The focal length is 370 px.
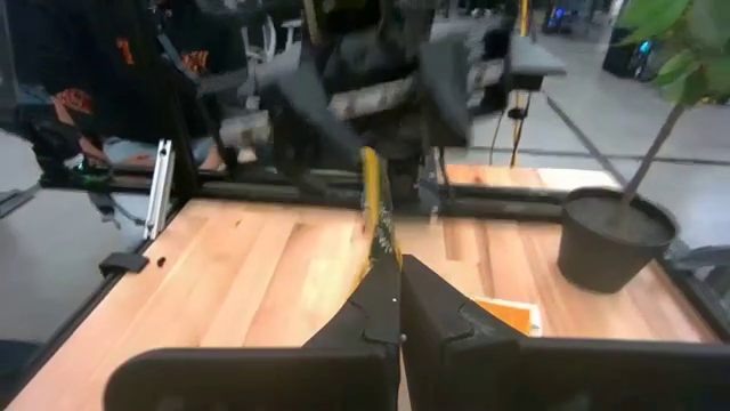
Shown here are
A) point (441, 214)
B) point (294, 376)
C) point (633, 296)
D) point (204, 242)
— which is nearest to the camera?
point (294, 376)

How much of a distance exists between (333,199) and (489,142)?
2332 mm

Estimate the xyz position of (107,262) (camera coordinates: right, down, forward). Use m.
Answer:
(-0.343, 0.073, 0.494)

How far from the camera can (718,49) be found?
10.78 inches

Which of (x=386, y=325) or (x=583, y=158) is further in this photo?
(x=583, y=158)

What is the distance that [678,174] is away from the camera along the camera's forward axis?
94.44 inches

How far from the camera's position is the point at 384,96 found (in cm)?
21.9

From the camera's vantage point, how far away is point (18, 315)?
1.430m

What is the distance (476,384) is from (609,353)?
2.0 cm

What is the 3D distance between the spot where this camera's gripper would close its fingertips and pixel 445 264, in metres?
0.418

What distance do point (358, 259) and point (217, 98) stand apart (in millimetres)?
348

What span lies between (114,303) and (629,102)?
171.05 inches

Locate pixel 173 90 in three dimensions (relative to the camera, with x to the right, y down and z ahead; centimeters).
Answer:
(-27.1, -16.9, 53.1)

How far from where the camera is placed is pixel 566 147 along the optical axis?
2.686m

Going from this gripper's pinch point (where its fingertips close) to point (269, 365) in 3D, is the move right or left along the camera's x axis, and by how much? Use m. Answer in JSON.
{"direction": "left", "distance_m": 0.019}

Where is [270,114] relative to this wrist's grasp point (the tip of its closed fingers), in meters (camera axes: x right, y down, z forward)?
(-0.058, -0.067, 0.085)

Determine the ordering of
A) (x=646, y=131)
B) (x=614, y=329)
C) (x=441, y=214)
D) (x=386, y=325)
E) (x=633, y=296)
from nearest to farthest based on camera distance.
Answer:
(x=386, y=325) → (x=614, y=329) → (x=633, y=296) → (x=441, y=214) → (x=646, y=131)

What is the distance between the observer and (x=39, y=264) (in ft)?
5.465

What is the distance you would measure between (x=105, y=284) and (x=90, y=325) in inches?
2.60

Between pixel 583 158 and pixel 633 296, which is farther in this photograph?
pixel 583 158

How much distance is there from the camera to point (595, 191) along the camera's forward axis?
0.495 metres

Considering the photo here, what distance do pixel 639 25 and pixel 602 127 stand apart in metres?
3.236

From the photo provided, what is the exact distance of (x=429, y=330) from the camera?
0.069 meters

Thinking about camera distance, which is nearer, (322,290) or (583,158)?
(322,290)

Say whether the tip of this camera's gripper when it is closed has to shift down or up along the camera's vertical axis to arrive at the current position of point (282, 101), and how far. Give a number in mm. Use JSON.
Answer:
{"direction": "up", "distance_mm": 73}

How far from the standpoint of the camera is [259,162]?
0.229 meters

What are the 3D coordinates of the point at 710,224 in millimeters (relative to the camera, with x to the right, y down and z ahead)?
(1873, 89, 1963)
